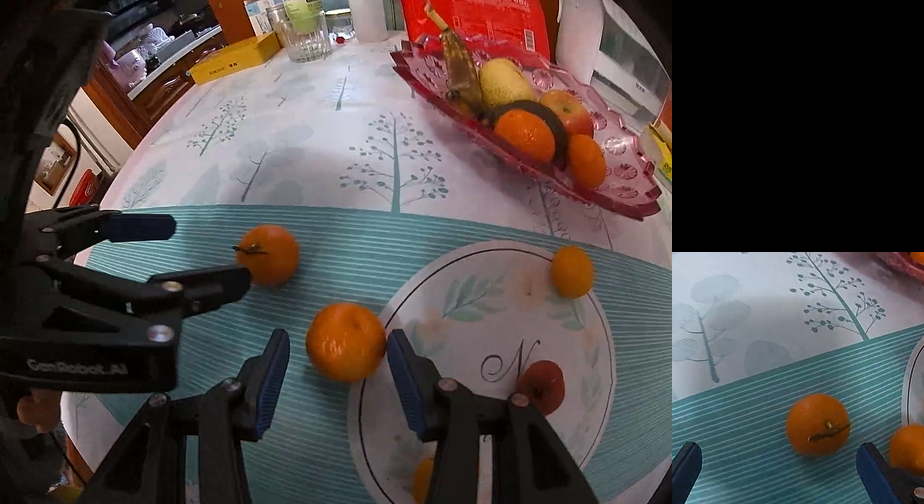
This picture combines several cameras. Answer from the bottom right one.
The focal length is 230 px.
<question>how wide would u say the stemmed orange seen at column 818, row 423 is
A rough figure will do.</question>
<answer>A gripper closing on the stemmed orange seen at column 818, row 423 needs an opening of about 4 cm.</answer>
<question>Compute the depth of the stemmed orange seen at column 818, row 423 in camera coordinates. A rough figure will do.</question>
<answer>The stemmed orange seen at column 818, row 423 appears at a camera distance of 12 cm.</answer>
